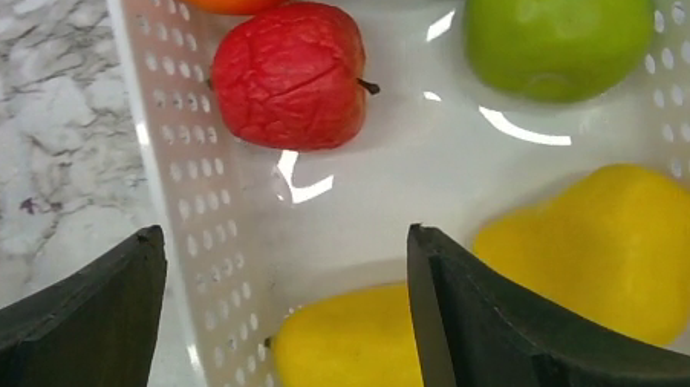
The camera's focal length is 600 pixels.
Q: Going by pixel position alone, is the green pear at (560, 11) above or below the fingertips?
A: above
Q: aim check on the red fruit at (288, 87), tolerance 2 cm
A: no
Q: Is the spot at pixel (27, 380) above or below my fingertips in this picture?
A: below
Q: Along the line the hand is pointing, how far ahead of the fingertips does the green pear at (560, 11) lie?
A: approximately 9.6 cm
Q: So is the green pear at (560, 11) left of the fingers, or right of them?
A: right
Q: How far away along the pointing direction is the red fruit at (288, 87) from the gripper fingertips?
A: approximately 9.2 cm
